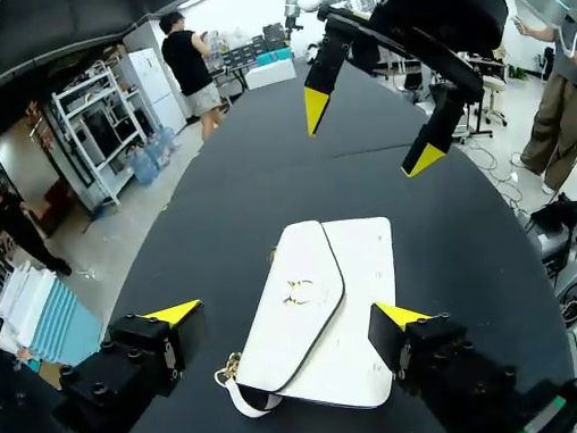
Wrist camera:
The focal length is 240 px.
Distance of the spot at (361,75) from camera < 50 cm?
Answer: no
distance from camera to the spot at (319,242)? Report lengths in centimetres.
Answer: around 26.9 cm
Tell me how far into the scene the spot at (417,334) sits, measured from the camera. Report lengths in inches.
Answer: around 2.6 in
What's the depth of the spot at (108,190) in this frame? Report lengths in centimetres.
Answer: around 253.1 cm
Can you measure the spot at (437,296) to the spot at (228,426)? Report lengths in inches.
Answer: around 11.1 in
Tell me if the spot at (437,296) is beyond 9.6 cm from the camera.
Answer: yes
